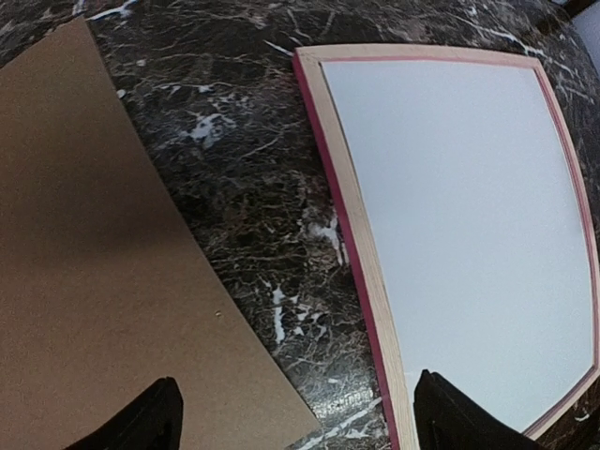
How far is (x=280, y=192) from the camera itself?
22.7 cm

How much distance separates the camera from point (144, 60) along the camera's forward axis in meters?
0.218

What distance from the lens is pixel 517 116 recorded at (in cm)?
28.2

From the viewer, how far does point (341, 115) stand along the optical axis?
23.6cm

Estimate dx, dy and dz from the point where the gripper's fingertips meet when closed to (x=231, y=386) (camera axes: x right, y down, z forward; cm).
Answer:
(-4.5, 5.8, 11.0)

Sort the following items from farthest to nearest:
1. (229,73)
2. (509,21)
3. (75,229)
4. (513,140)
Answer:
1. (509,21)
2. (513,140)
3. (229,73)
4. (75,229)

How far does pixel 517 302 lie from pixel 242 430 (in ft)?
0.907

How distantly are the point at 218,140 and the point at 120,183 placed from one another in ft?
0.255

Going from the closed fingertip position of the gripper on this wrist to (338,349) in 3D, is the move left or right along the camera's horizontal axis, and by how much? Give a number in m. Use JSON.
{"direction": "right", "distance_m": 0.032}

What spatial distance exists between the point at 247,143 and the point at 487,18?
36.3 centimetres

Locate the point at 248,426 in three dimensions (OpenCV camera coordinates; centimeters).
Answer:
(-3.1, 14.5, 20.2)

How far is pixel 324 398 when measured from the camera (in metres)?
0.217

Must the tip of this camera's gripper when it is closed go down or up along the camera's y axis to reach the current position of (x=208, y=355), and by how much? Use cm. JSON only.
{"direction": "down", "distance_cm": 3.4}

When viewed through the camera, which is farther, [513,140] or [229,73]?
[513,140]

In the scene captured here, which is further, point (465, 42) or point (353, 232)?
point (465, 42)

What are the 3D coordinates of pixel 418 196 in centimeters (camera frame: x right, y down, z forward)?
(10.2, -2.4, 24.4)

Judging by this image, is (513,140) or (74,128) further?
(513,140)

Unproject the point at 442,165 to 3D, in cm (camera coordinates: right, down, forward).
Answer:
(12.9, -5.2, 25.1)

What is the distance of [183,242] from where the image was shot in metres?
0.208

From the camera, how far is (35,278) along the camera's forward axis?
0.605ft

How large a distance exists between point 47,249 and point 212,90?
6.83 inches

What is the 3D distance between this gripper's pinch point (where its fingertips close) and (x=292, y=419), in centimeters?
14.4

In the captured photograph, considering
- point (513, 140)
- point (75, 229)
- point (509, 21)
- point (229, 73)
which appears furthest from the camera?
point (509, 21)

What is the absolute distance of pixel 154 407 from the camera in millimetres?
74

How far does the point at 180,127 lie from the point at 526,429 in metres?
0.463

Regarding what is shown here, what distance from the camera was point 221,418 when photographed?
7.83 inches

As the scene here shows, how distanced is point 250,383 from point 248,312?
0.051 metres
